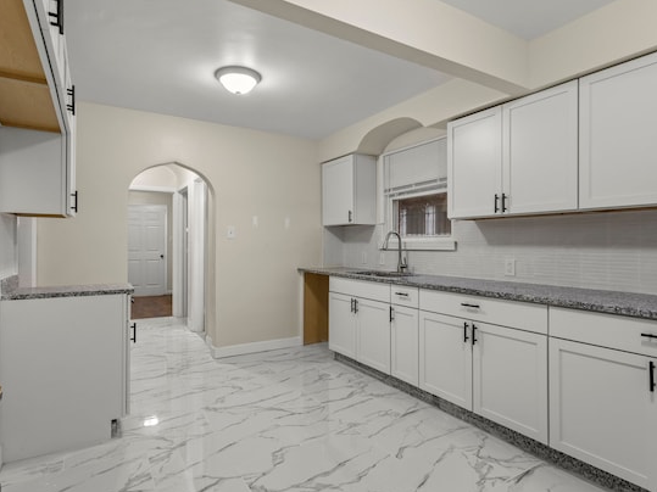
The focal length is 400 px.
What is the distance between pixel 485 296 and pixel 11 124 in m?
2.79

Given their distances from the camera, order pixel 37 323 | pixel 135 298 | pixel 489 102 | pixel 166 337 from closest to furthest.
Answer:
pixel 37 323
pixel 489 102
pixel 166 337
pixel 135 298

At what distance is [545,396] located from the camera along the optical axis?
2.08 metres

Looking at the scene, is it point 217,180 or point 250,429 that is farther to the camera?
point 217,180

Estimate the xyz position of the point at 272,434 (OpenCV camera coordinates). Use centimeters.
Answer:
(-34, 113, 234)

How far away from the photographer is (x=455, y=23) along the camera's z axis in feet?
7.19

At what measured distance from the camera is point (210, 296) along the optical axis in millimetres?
4174

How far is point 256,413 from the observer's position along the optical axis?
263 cm

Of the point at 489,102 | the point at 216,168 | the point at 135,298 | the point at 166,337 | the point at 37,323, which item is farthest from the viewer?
the point at 135,298

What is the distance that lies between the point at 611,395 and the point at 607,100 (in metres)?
1.50

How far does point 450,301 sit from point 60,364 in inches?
91.8

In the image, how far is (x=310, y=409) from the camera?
271 cm

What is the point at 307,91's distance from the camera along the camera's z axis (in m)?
3.21

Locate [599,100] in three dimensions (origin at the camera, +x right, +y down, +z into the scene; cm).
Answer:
(146, -78, 222)

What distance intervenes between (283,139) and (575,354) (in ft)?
11.2

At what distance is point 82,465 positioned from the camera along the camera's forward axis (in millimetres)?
1960

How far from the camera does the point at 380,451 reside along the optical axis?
2.17 meters

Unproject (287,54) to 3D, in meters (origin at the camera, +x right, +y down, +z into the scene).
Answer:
(-0.27, -1.25, 2.58)

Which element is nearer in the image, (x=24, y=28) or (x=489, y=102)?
(x=24, y=28)

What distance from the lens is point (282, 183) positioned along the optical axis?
438cm

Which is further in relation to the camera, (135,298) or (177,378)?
(135,298)

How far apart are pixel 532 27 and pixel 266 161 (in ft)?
8.85

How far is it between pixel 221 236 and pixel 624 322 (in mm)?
3279
